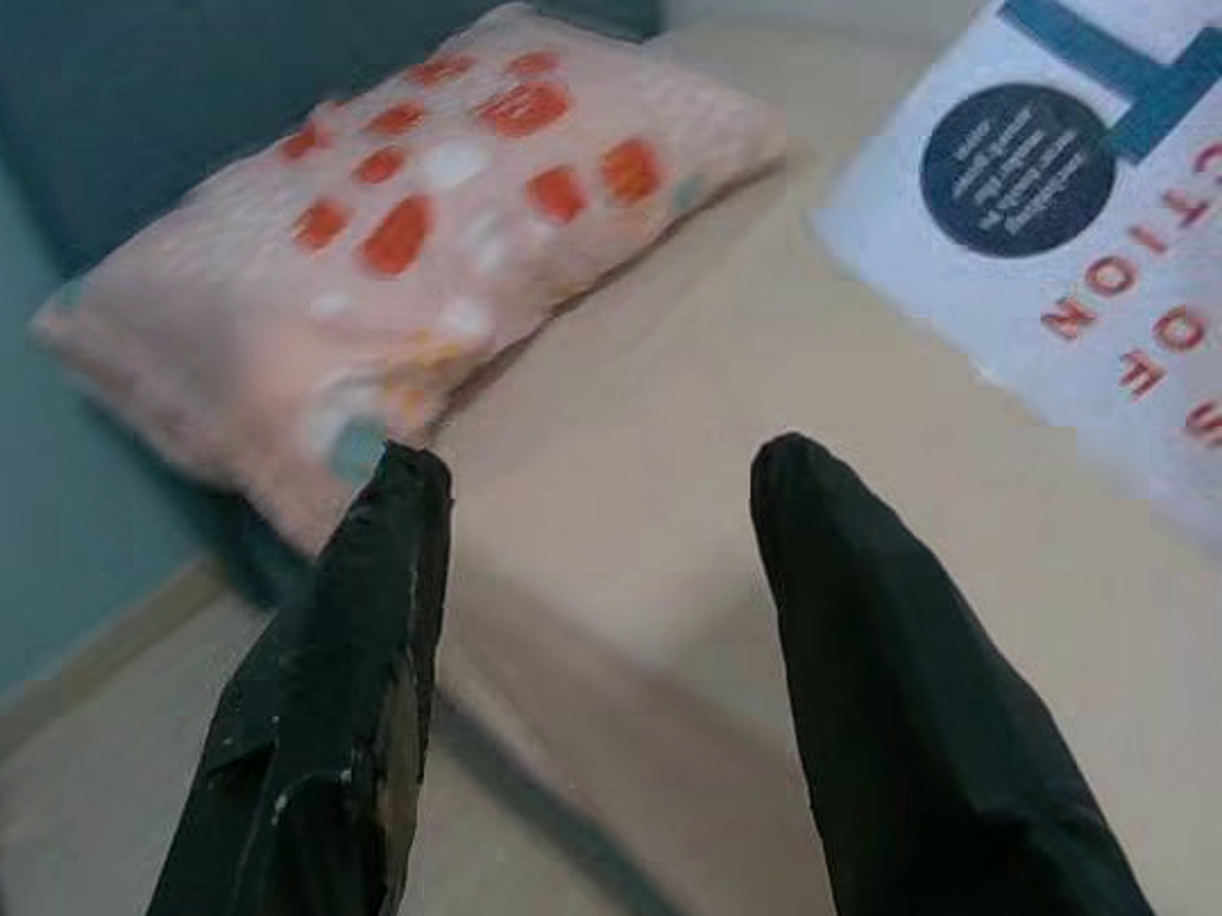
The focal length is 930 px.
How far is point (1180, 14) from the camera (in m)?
0.157
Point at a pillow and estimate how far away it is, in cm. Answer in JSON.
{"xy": [298, 320], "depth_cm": 63.5}
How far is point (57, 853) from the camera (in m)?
0.891
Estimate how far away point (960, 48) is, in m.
0.170
